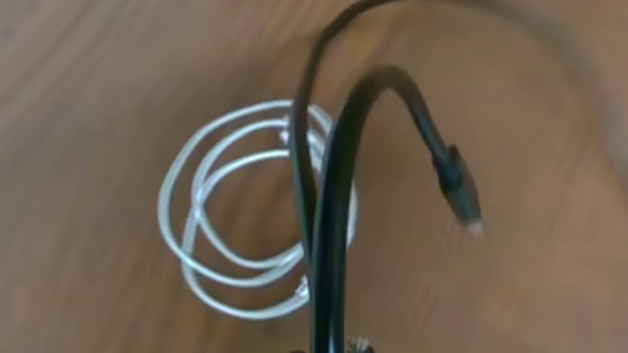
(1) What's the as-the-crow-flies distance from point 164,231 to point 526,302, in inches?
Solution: 7.7 inches
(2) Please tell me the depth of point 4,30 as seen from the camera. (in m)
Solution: 0.452 meters
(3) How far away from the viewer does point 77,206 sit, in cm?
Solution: 36.1 centimeters
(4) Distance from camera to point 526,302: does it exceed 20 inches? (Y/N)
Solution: N
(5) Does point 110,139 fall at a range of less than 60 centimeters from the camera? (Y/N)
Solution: Y
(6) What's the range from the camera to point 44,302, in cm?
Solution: 33.7 centimeters
